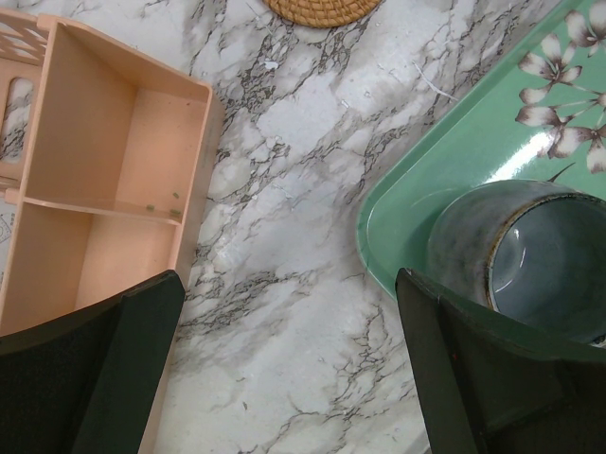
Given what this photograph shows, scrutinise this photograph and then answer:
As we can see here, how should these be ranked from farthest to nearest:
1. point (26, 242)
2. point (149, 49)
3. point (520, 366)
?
point (149, 49)
point (26, 242)
point (520, 366)

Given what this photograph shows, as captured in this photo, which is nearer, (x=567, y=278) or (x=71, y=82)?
(x=71, y=82)

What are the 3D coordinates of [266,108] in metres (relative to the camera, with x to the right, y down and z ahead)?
(-0.028, -0.086, 0.256)

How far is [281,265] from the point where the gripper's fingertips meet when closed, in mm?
114

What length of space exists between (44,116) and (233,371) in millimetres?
193

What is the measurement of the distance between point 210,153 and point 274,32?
96 mm

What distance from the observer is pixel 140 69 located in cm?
20.7

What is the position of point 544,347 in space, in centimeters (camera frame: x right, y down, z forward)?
(4.6, 2.2, 7.1)

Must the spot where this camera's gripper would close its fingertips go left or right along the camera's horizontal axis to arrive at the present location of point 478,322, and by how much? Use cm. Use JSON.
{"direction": "right", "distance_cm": 4.9}

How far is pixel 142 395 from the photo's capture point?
0.113 m

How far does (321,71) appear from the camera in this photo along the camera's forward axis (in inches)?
10.07

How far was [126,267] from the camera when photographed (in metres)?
0.236

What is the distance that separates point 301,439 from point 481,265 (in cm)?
18.6

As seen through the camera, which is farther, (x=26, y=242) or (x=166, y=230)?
(x=166, y=230)

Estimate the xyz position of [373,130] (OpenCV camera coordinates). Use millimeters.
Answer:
(47, -71, 259)

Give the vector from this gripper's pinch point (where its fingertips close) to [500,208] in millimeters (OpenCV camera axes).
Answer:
(103, -30, 33)

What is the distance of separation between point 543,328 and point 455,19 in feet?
0.695

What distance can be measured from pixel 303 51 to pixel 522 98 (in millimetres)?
156

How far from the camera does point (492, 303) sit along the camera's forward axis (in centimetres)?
17.5

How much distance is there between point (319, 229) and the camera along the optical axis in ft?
0.859

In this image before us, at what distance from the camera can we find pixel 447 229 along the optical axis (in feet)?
0.695

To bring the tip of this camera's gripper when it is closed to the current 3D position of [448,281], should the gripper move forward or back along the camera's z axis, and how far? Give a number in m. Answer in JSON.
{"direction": "forward", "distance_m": 0.053}

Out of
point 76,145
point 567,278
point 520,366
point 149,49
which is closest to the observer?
point 520,366

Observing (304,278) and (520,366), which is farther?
(304,278)

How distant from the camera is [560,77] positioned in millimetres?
257

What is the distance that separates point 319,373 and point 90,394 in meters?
0.202

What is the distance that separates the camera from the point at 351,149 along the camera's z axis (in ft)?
0.851
